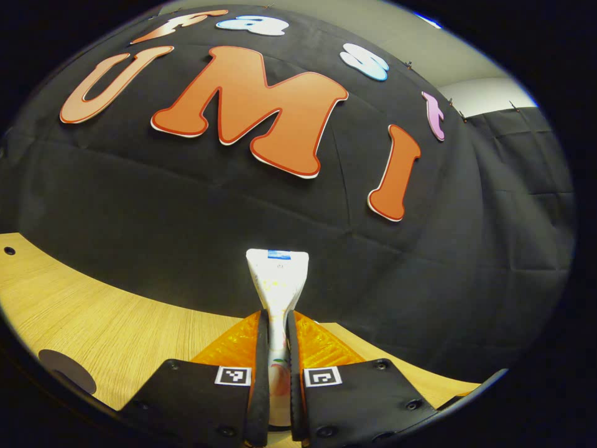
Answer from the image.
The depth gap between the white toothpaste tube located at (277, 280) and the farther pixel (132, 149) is 12cm.
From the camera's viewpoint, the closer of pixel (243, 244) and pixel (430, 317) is pixel (243, 244).
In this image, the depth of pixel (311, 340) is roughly 9cm.
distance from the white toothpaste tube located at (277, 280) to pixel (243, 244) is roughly 27cm
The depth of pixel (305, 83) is 38cm.
